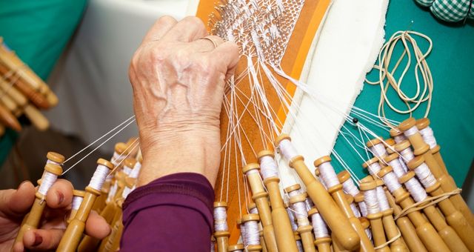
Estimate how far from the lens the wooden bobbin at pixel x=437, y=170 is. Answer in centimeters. 58.6 cm.
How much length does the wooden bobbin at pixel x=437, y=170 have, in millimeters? Around 115 mm, longest side.
